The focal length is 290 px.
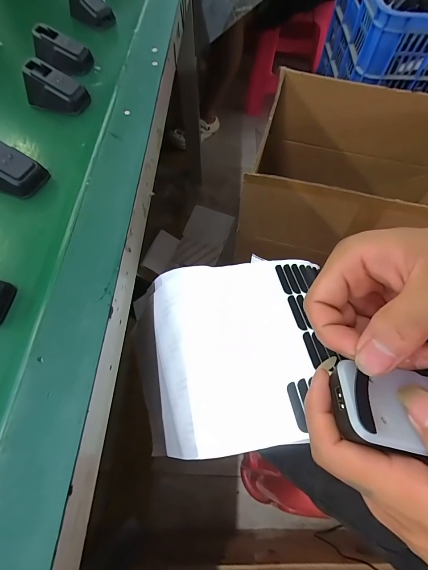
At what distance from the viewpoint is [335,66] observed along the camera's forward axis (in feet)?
2.712

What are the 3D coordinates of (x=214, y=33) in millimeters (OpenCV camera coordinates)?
(1, -631, 730)

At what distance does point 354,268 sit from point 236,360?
14.5 cm

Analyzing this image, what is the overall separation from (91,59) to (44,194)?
0.242 meters

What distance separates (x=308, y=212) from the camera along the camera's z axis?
0.582 metres

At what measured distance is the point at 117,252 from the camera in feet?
0.892

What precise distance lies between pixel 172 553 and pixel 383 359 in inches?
28.21

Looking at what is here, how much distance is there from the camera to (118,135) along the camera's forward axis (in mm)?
346

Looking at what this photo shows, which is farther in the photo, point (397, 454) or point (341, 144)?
point (341, 144)

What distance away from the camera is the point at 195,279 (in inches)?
11.93

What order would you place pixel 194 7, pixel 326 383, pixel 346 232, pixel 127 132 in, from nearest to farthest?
pixel 326 383 < pixel 127 132 < pixel 346 232 < pixel 194 7

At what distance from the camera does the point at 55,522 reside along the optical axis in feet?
0.605

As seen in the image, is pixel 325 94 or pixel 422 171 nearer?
pixel 325 94

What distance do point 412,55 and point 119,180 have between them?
0.704m

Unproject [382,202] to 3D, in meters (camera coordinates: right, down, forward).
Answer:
(0.298, -0.146, 0.510)

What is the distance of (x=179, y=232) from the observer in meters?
1.147

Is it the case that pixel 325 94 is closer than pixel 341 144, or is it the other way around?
pixel 325 94

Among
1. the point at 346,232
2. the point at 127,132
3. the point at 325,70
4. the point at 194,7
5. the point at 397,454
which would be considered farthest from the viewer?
the point at 325,70

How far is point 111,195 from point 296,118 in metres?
0.666

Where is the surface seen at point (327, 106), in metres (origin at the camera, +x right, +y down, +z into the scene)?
(0.281, -0.443, 0.720)

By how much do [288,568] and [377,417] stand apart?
23.58 inches

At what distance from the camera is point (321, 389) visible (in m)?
0.162

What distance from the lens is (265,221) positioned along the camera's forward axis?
63.5cm
